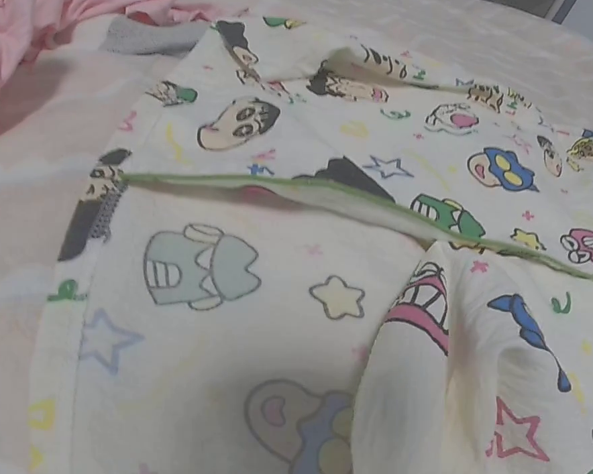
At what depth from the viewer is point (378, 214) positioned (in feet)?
0.53

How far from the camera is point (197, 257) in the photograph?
14.3cm

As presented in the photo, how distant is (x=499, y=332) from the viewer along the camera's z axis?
103 millimetres

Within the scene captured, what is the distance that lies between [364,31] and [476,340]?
354 mm

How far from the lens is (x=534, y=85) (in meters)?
0.46

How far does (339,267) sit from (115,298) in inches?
3.50

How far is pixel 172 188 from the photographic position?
0.17 meters

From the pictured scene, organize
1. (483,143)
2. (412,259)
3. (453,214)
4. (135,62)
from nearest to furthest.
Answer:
(412,259), (453,214), (483,143), (135,62)

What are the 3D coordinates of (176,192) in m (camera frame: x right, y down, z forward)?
(-0.054, -0.021, 0.164)

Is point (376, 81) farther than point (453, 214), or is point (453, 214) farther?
point (376, 81)

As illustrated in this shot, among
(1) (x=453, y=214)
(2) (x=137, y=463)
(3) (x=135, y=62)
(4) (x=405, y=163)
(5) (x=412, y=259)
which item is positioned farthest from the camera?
(3) (x=135, y=62)

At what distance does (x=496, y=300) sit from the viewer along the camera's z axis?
0.11 metres

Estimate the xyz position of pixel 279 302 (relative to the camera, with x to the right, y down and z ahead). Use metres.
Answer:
(-0.007, 0.024, 0.133)

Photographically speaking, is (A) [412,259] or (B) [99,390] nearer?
(B) [99,390]

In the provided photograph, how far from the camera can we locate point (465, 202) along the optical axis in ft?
0.62

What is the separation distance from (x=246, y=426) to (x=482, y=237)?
148mm

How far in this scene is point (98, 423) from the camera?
3.76 inches

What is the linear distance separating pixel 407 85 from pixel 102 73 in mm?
229

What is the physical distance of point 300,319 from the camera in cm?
12.9

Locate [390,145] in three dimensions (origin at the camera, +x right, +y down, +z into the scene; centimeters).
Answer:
(5.7, -6.0, 21.9)

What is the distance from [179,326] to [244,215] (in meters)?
0.06

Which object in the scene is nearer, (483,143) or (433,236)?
(433,236)

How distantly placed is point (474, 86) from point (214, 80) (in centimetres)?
21.5
